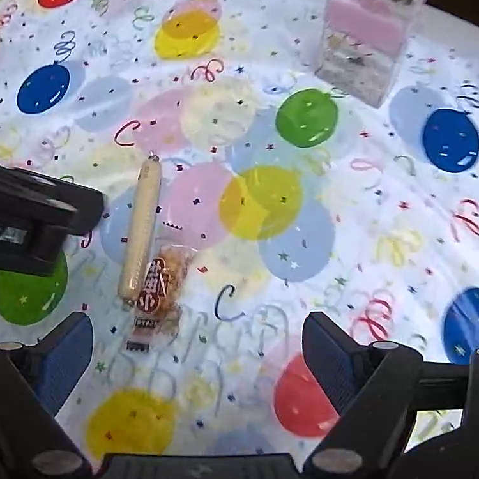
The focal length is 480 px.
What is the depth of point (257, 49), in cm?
31.1
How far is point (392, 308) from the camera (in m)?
0.23
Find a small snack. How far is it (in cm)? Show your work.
Position in the image: (158, 310)
Edge pixels: (149, 348), (173, 243)
Span in the image = √((173 - 149)² + (348 - 243)²) = 108 px
Physical span ≈ 5.5 cm
Depth = focal length · physical span / span in the image = 480 · 5.5 / 108 = 24.4 cm
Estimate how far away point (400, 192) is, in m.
0.26
